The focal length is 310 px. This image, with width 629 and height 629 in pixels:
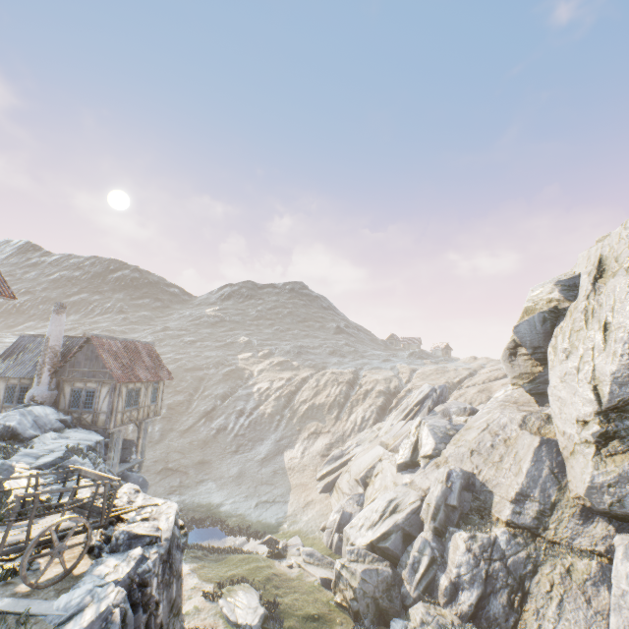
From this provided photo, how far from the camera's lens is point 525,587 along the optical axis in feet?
47.3

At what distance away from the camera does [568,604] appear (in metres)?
13.0

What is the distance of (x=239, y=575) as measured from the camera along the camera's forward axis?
63.6ft

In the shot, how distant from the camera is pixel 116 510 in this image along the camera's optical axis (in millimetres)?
8117

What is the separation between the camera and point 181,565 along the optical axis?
772 centimetres

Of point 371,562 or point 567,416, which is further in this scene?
point 371,562

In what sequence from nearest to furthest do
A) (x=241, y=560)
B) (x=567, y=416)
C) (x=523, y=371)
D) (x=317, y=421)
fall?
(x=567, y=416) < (x=241, y=560) < (x=523, y=371) < (x=317, y=421)

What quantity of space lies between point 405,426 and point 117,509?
1159 inches

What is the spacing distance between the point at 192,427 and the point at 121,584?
141ft

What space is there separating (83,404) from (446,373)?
176 ft

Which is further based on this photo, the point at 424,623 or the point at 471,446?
the point at 471,446

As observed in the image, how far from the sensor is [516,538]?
1584 centimetres

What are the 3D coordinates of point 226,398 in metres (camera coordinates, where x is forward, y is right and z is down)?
(53.50, -14.96, 14.29)

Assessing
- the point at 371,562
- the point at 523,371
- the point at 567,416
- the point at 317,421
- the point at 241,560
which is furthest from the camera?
the point at 317,421

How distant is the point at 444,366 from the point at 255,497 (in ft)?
151

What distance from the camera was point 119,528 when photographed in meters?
7.34

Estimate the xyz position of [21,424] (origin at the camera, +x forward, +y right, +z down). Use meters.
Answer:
(16.08, -15.00, 5.60)

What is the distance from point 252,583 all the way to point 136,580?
15531 millimetres

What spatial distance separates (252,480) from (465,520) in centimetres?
2413

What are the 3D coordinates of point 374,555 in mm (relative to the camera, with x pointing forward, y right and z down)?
(18891, 3631, 14493)

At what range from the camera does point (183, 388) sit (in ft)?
181

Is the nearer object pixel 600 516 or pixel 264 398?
pixel 600 516

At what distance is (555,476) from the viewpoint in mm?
16641
